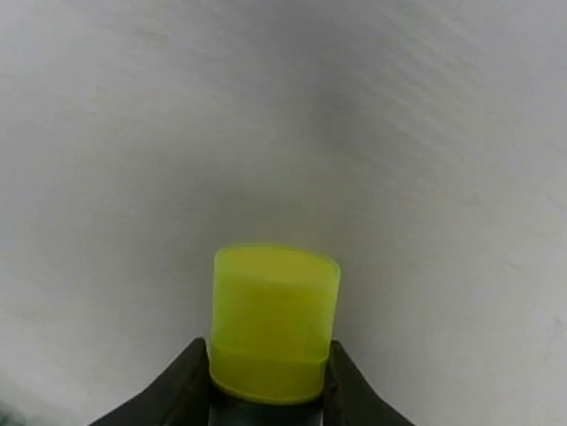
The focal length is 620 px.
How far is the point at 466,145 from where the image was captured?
5.47 inches

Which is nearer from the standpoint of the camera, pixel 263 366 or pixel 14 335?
pixel 263 366

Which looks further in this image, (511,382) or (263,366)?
(511,382)

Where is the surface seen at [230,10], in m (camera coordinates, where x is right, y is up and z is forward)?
(-0.011, 0.041, 0.133)

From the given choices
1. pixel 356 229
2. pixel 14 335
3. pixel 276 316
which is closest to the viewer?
pixel 276 316

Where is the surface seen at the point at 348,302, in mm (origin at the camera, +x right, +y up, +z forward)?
(17, -23, 160)

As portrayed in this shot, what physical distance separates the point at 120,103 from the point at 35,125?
2.2 centimetres

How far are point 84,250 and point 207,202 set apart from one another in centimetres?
3.7

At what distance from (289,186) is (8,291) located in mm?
86

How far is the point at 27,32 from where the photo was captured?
0.458 ft

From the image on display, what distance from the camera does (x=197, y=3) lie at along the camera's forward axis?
13.3cm

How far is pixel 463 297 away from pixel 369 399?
2.43 inches

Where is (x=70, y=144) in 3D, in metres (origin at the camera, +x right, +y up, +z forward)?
(-0.051, 0.016, 0.150)

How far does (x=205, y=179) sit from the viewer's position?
150 millimetres

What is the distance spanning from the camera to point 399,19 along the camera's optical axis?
0.129m

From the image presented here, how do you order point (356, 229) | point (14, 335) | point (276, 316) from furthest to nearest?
point (14, 335), point (356, 229), point (276, 316)

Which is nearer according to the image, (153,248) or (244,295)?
(244,295)

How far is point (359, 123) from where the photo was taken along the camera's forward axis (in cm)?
14.0

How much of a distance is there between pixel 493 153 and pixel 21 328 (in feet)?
0.450

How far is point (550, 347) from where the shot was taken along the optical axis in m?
0.159

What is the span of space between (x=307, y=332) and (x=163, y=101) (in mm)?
61

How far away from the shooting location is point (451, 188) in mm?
144

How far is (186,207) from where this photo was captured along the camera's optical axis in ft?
0.505
